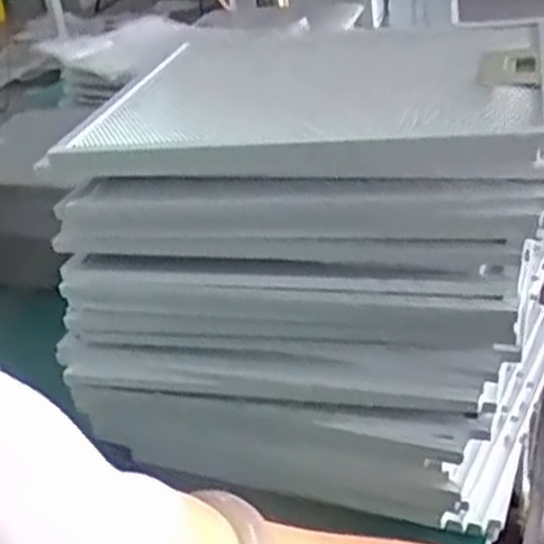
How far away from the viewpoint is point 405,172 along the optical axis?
1.797 feet

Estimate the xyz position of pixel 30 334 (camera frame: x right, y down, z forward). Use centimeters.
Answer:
(-34.2, 8.8, 124.6)

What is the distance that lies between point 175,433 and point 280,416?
0.117 meters

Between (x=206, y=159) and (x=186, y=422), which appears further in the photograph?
(x=186, y=422)

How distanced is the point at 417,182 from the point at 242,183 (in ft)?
0.388

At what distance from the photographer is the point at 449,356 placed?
1.953 feet

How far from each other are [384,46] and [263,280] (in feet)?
1.273

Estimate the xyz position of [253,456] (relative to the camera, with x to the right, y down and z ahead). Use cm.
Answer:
(-1.5, 15.0, 72.1)

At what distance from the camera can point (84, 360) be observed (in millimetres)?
700

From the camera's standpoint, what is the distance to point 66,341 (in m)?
0.700

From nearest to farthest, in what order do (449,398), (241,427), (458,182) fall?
(458,182) < (449,398) < (241,427)

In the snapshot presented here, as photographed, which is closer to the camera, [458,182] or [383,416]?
[458,182]

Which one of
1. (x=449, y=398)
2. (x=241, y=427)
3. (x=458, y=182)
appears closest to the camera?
(x=458, y=182)

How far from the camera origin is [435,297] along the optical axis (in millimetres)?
574

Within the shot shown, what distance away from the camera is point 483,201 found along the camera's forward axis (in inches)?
21.10

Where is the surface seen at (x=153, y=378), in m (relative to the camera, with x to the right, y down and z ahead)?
(-0.092, 0.083, 0.685)

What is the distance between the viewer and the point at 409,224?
56.2 cm

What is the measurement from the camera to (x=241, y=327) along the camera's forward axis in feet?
2.103

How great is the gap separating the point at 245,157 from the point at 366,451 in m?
0.237

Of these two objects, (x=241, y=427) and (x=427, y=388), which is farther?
(x=241, y=427)

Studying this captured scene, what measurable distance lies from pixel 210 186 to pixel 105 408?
0.835ft

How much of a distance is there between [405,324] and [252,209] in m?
0.128

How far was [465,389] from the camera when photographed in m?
0.601
